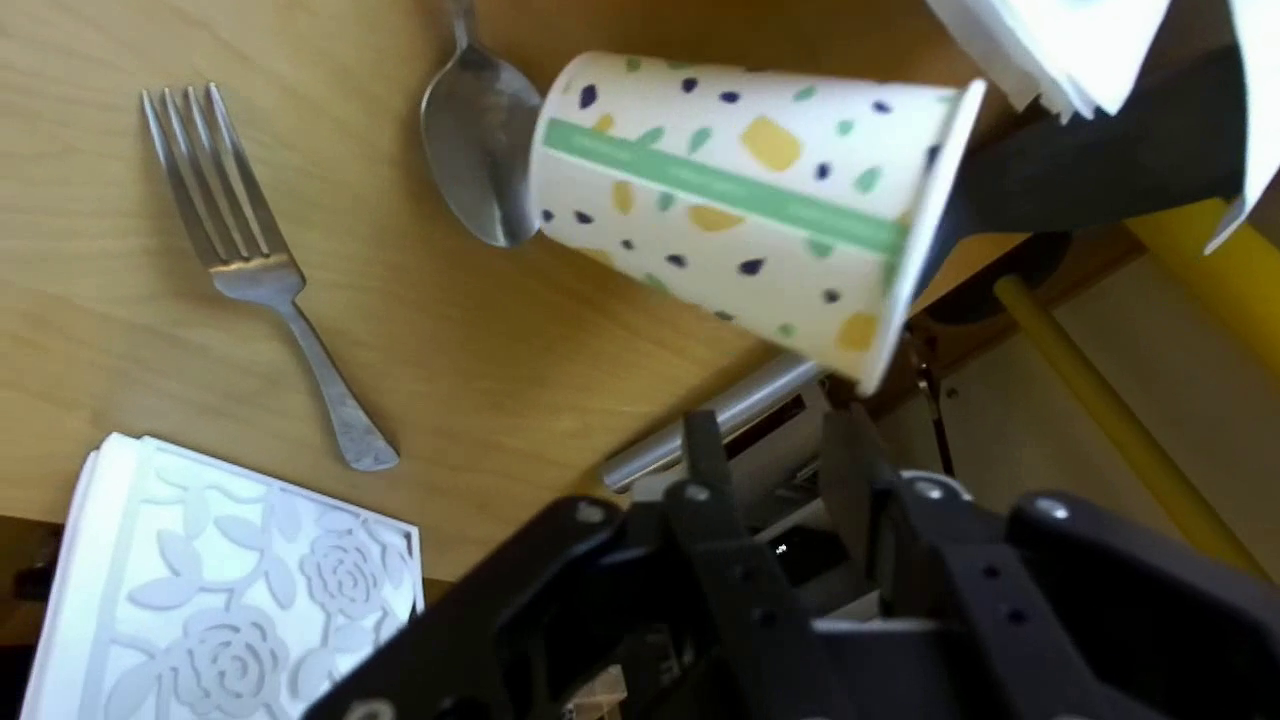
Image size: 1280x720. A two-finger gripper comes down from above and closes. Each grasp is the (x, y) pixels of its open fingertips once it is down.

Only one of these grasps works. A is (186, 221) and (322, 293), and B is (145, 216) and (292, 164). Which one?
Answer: B

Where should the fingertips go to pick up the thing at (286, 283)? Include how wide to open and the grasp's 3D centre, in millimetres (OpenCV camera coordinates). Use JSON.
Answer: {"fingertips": [[157, 235], [314, 207]], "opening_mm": 49, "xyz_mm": [-135, -47, 242]}

